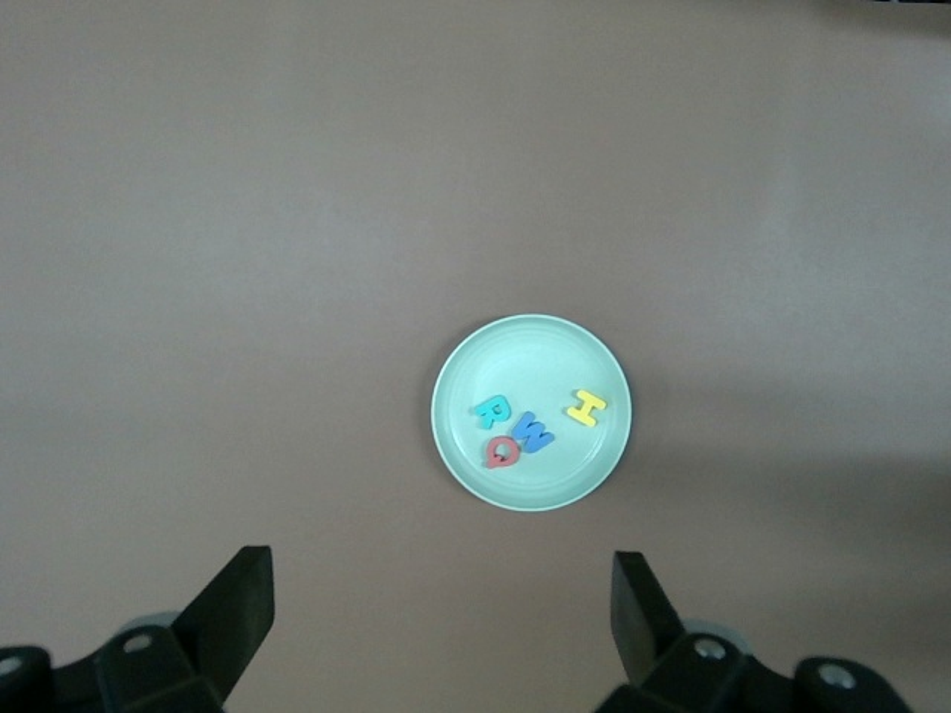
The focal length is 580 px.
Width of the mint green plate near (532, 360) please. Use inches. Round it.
8 inches
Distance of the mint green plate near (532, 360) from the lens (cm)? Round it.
59 centimetres
